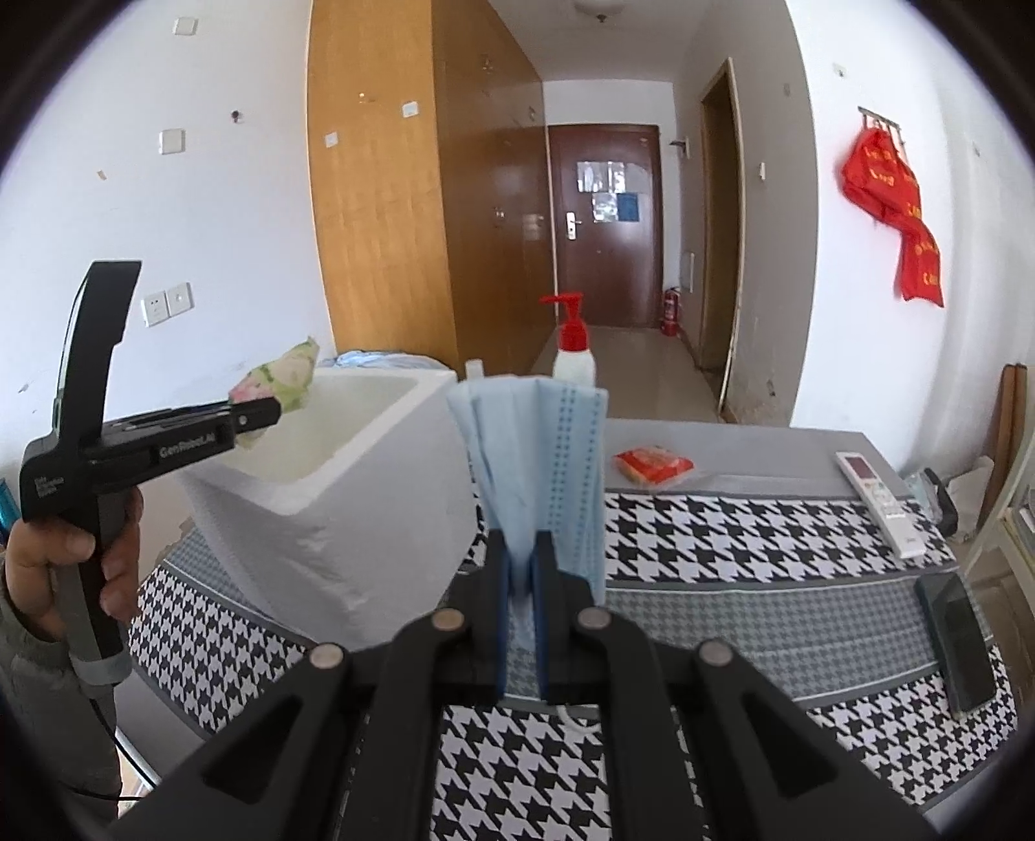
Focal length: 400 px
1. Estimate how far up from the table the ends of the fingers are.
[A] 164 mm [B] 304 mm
A
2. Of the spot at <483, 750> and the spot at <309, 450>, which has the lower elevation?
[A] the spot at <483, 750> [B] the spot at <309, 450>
A
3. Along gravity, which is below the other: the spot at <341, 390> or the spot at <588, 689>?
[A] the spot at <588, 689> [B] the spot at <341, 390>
B
